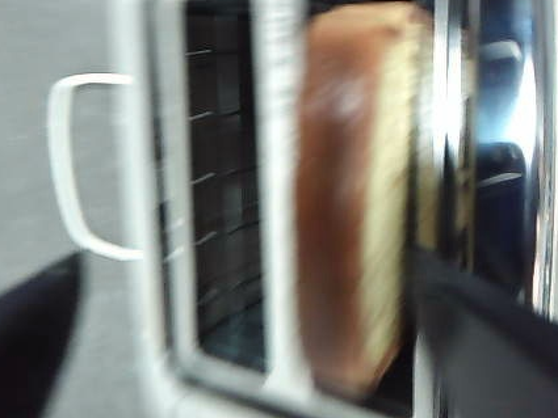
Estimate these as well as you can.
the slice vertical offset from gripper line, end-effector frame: Up 0.010 metres
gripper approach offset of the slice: 0.023 metres
